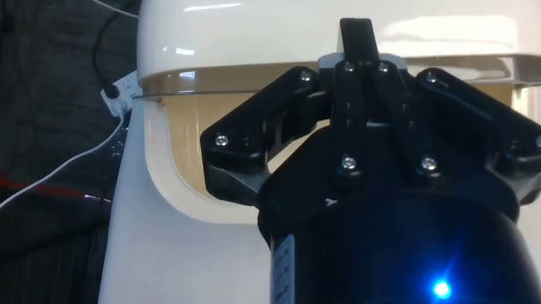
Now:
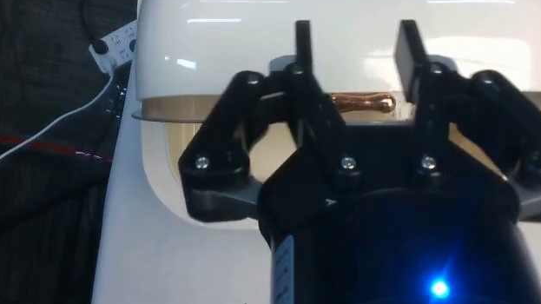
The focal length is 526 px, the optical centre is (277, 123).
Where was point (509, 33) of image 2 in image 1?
[496, 10]
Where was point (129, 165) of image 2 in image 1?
[135, 181]
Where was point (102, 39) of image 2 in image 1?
[114, 84]
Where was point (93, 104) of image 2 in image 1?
[104, 148]
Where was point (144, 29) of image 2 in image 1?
[144, 19]
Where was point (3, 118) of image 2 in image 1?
[15, 164]
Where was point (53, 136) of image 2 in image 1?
[64, 181]
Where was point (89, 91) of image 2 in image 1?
[100, 135]
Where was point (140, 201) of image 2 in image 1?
[145, 218]
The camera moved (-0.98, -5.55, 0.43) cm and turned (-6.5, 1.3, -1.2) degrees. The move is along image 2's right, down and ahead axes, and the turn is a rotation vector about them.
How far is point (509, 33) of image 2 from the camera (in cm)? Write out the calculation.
In image 1: (496, 10)
Lens distortion: small
With the camera's turn undone = (496, 10) rotated by (6.5, -1.3, 1.2) degrees = (492, -48)
Disparity in y = -48 − 33 = -81 px
Pixels from centre = -48 − 123 = -171 px
Depth = (focal length × move down − pixels from centre × move ahead) ÷ disparity = (526 × (-5.55) − (-171) × 0.43) ÷ (-81) = (-2919.3 − (-73.53)) ÷ (-81) = -2845.77 ÷ (-81) = 35.1 cm
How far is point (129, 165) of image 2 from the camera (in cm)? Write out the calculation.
In image 1: (135, 181)
Lens distortion: small
With the camera's turn undone = (135, 181) rotated by (6.5, -1.3, 1.2) degrees = (122, 118)
Disparity in y = 118 − 165 = -47 px
Pixels from centre = 118 − 123 = -5 px
Depth = (focal length × move down − pixels from centre × move ahead) ÷ disparity = (526 × (-5.55) − (-5) × 0.43) ÷ (-47) = (-2919.3 − (-2.15)) ÷ (-47) = -2917.15 ÷ (-47) = 62.1 cm
